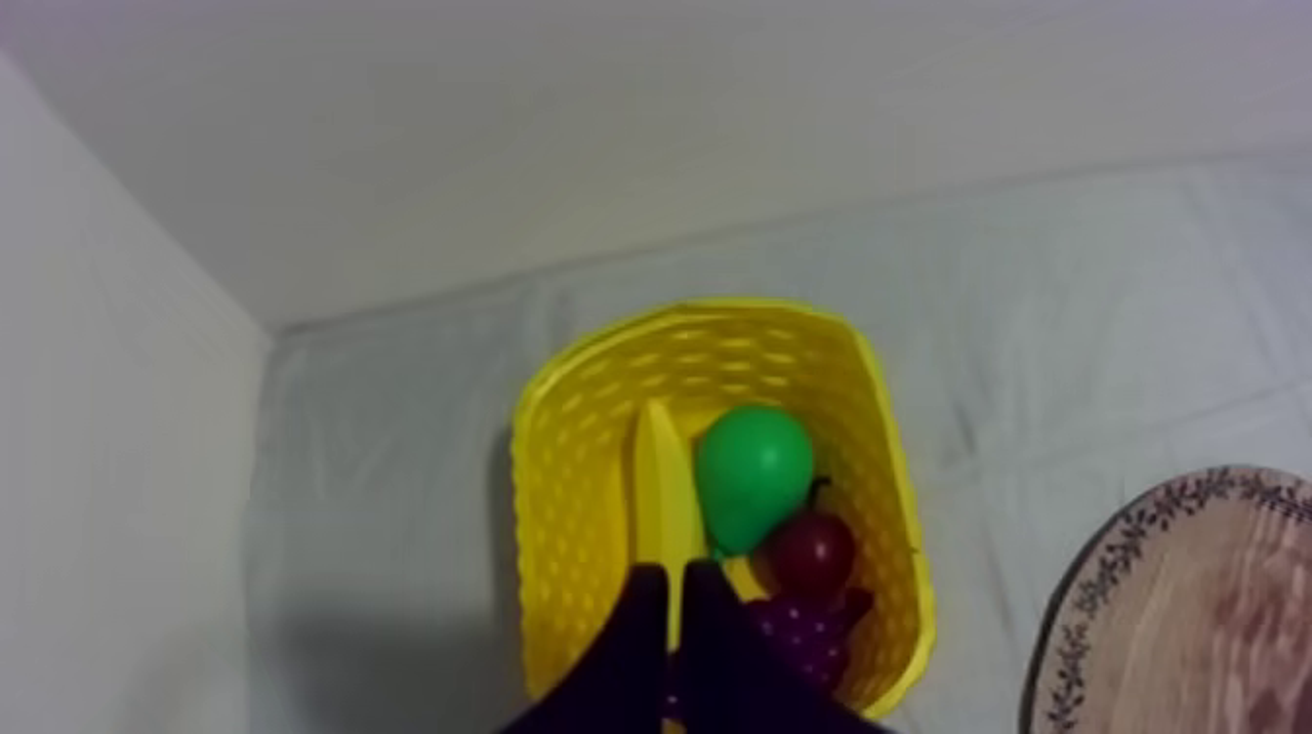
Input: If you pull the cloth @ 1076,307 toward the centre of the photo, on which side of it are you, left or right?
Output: Left
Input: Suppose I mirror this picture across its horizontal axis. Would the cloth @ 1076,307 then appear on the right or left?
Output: Right
